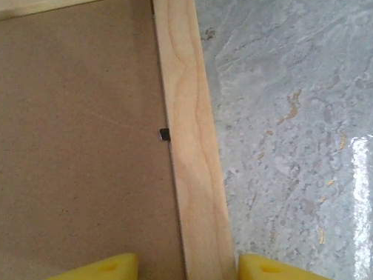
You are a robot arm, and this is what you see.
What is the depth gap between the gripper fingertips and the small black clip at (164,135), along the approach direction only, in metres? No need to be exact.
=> Approx. 0.03 m.
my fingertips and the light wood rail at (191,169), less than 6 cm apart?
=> Yes.
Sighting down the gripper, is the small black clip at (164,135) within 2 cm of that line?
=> No.
